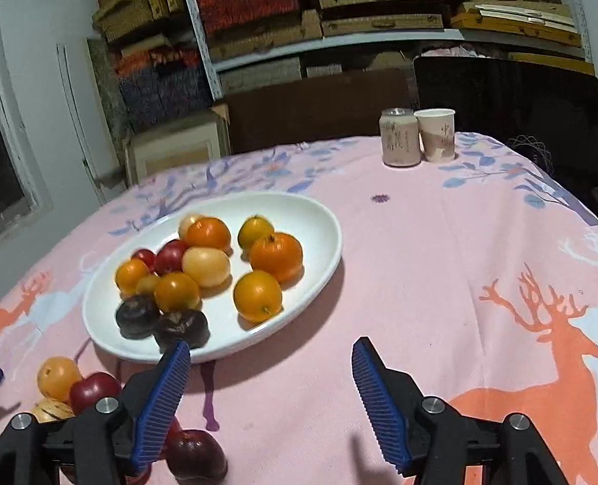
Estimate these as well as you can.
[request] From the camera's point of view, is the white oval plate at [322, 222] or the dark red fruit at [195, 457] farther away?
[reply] The white oval plate.
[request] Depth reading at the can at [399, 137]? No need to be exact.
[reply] 47 cm.
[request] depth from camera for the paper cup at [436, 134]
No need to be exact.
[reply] 46 cm.
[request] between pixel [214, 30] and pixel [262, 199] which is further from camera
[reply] Pixel [214, 30].
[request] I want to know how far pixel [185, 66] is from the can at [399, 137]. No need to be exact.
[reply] 152 cm.
